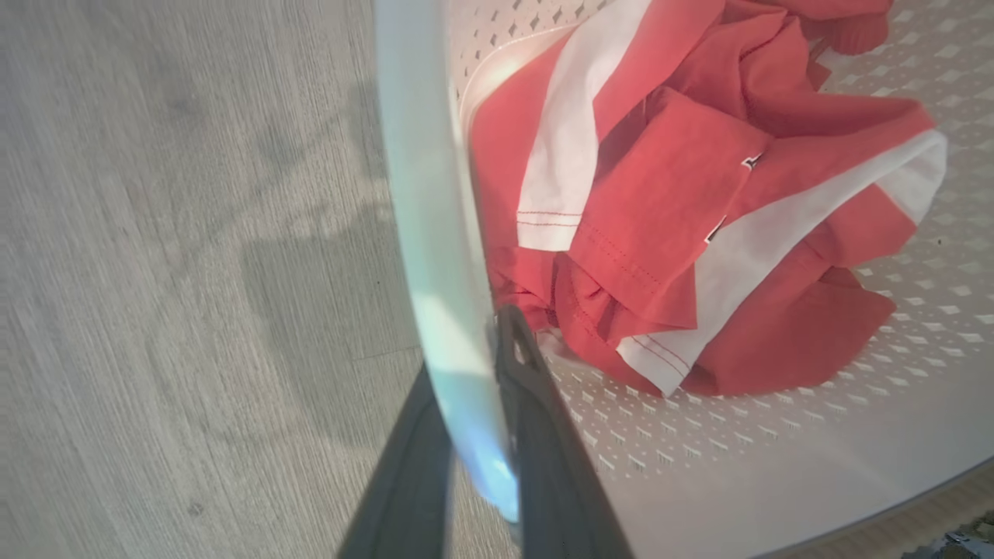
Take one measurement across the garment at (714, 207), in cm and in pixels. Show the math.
Physical size ≈ 21.8 cm
Opposite edges: (521, 70), (879, 324)
Size in the image = √((879 − 521)² + (324 − 70)²) = 439 px
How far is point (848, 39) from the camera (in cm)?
18.7
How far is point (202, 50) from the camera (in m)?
0.199
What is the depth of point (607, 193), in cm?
17.7
